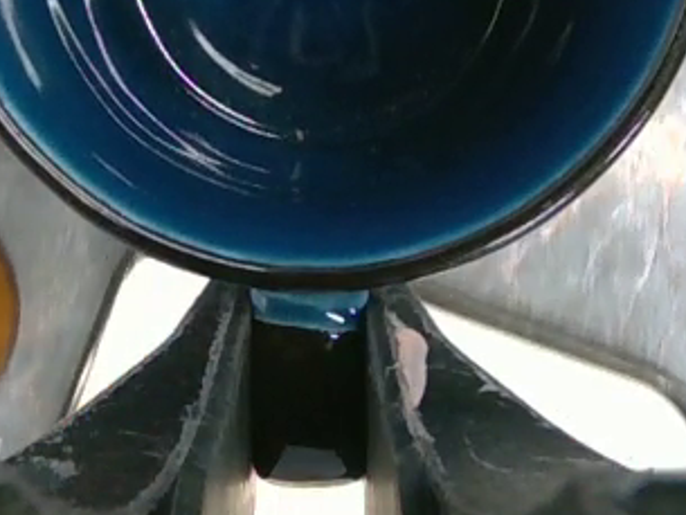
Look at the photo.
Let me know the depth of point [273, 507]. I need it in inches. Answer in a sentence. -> Looking through the camera, point [273, 507] is about 17.0 in away.
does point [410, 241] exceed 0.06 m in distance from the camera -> yep
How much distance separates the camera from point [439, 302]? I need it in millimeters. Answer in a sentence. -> The distance from the camera to point [439, 302] is 423 mm.
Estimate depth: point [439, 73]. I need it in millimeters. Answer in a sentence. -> In camera coordinates, point [439, 73] has a depth of 156 mm.
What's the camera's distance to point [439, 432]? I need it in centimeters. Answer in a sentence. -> Relative to the camera, point [439, 432] sits at a depth of 8.4 cm.
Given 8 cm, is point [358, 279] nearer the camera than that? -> nope
